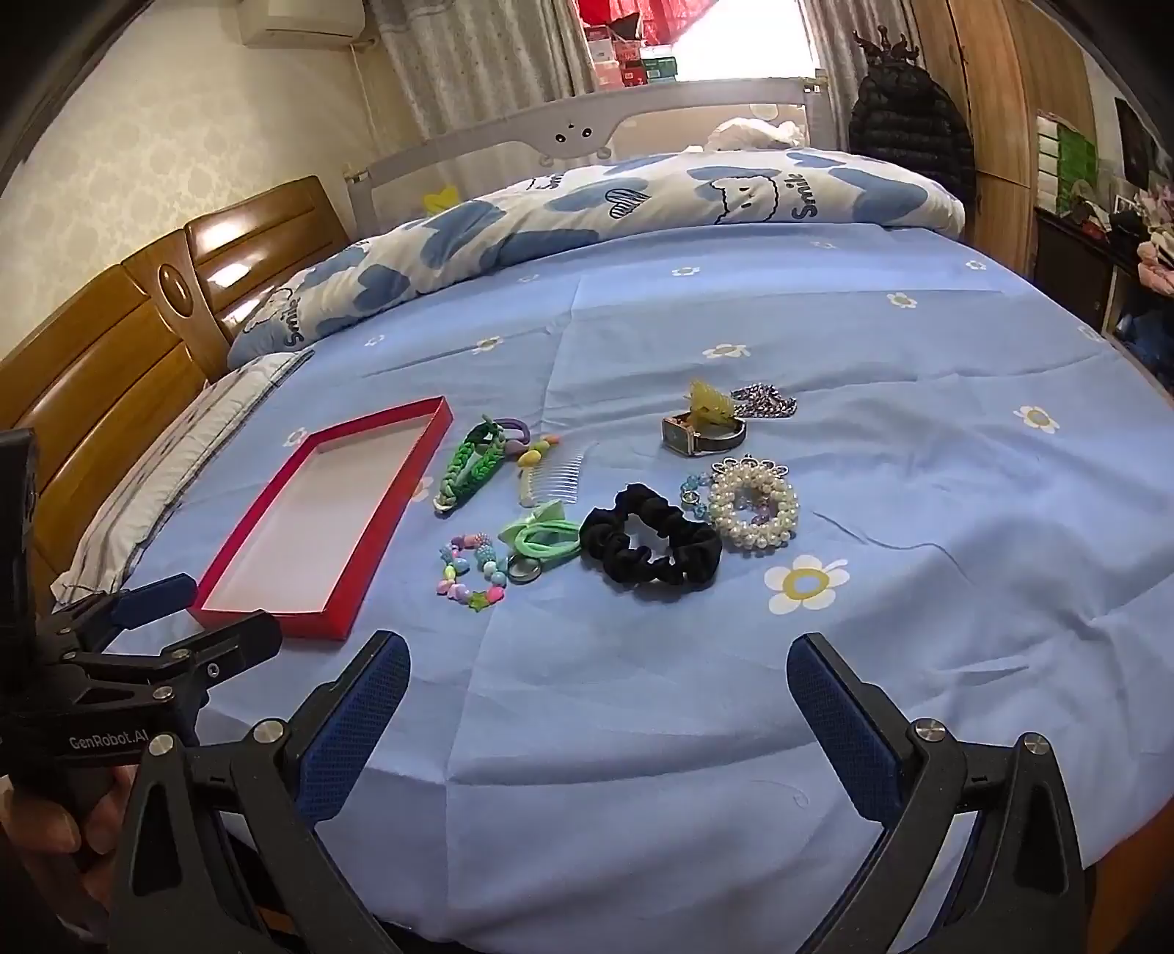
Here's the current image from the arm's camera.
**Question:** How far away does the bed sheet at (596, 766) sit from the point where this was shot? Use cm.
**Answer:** 17.5 cm

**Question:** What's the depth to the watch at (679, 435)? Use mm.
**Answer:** 339 mm

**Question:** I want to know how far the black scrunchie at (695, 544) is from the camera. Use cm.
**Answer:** 24.4 cm

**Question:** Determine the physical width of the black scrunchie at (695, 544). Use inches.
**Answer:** 2.1 in

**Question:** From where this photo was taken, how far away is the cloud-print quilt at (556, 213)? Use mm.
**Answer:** 839 mm

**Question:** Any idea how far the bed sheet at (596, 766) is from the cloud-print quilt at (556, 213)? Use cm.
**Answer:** 100.5 cm

